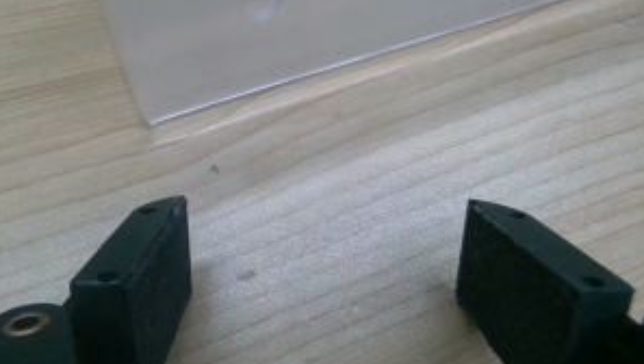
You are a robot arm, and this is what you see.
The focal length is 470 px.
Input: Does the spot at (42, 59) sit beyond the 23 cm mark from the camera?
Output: No.
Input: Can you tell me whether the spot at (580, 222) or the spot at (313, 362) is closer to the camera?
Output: It looks like the spot at (313, 362) is nearer.
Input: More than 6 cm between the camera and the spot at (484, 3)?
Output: Yes.
